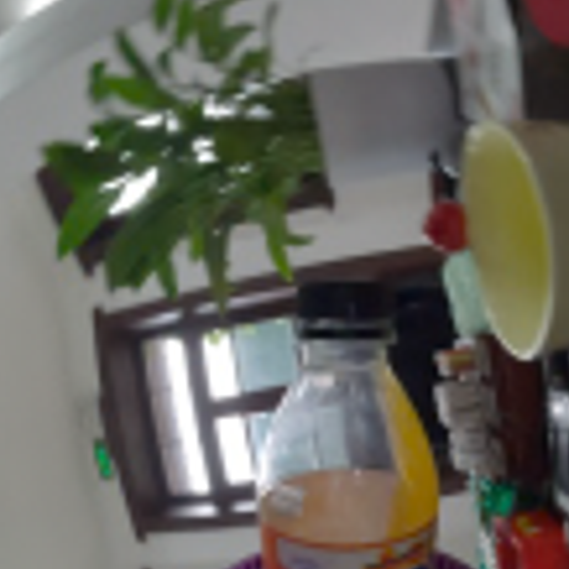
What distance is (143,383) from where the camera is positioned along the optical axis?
3863mm

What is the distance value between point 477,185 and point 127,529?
4.06 metres

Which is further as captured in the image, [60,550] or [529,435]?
[60,550]

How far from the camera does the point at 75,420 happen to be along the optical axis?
347.3 cm

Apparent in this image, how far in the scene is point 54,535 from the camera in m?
2.73

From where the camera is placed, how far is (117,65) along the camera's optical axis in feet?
3.79

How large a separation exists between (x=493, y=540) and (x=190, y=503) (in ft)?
12.21

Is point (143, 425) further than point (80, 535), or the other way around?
point (143, 425)

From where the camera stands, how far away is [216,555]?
3.22m

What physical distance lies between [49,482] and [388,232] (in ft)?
10.62

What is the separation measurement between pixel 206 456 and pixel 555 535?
12.205 ft

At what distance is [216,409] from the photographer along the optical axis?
3.75m

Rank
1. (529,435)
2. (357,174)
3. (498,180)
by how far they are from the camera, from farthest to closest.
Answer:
(357,174)
(529,435)
(498,180)

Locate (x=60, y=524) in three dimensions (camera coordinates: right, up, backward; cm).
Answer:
(-181.3, -171.8, -284.1)

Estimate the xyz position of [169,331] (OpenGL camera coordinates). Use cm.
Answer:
(-100.3, -37.8, -387.0)

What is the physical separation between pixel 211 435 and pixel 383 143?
11.810ft

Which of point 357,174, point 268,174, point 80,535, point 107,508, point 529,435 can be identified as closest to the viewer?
point 529,435

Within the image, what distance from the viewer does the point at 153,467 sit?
368.3 cm

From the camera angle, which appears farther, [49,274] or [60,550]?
[49,274]

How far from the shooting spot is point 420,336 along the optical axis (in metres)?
0.88

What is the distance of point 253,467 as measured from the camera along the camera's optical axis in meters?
3.66

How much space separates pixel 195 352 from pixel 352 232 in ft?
5.38

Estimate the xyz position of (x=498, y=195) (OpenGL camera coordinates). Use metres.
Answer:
(0.094, 0.043, -0.187)
